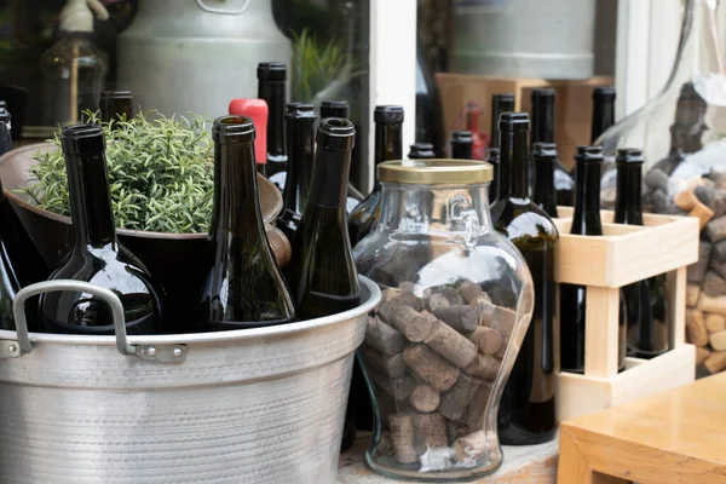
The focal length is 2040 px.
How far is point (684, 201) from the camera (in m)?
1.98
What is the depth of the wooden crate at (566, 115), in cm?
249.3
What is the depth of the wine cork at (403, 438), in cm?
166.2
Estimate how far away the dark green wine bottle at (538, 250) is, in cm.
177.8
